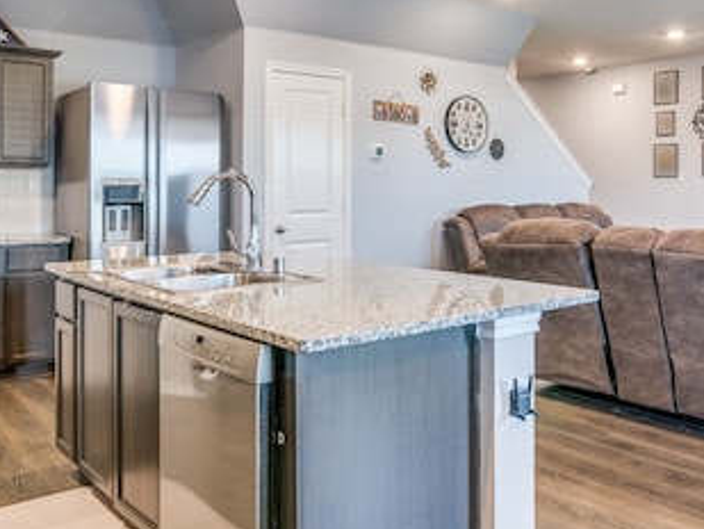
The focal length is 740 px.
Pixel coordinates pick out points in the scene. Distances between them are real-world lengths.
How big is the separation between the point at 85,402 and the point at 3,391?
1.96 metres

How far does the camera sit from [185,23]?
564cm

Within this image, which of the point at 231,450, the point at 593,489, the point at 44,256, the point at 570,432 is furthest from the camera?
the point at 44,256

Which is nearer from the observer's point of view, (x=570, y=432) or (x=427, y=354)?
(x=427, y=354)

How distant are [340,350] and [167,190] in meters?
3.55

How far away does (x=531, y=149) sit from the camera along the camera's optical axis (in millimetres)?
7428

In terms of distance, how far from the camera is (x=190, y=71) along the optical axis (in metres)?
5.93

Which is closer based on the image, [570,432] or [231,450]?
[231,450]

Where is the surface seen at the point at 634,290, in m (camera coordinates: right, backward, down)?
(1.42, -3.63, 0.13)

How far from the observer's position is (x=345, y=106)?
5.86m

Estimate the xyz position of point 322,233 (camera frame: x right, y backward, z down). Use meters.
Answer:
(-0.21, -5.82, -0.25)

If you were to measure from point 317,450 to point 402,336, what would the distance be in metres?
0.35

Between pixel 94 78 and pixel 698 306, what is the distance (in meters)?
4.54

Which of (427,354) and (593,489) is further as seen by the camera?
(593,489)

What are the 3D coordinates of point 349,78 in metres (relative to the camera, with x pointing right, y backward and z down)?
(-0.01, -5.88, -1.50)

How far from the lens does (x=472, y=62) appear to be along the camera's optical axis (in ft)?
22.1

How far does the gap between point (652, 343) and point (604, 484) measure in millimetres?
870

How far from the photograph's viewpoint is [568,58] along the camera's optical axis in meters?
8.31

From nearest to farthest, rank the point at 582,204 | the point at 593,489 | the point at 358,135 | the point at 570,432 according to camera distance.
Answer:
the point at 593,489 < the point at 570,432 < the point at 358,135 < the point at 582,204

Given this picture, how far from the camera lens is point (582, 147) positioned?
9258mm

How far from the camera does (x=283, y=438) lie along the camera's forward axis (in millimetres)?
1923

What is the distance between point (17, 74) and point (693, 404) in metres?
4.58

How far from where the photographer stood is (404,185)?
250 inches
